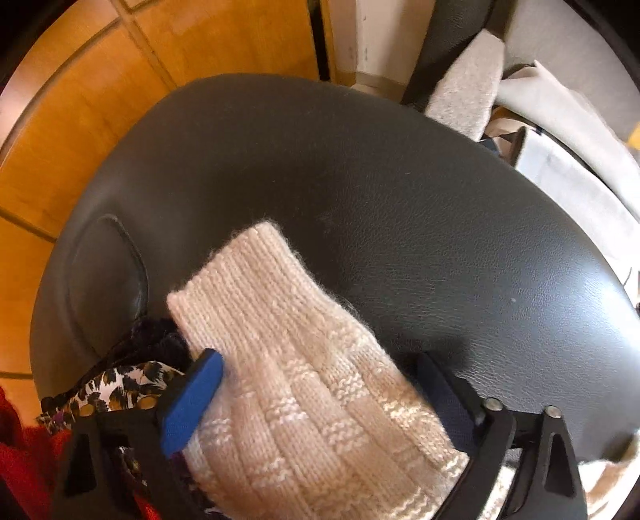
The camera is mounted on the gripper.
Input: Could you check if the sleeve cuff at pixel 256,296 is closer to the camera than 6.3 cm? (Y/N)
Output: N.
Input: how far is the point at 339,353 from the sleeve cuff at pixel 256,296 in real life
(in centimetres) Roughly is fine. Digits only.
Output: 5
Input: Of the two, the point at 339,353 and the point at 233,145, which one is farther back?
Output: point at 233,145
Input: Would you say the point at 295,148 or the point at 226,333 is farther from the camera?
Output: point at 295,148
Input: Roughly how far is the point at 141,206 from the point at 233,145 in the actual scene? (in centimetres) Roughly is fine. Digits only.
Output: 10
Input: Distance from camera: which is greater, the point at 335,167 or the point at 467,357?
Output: point at 335,167
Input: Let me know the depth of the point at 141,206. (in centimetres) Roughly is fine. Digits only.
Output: 17
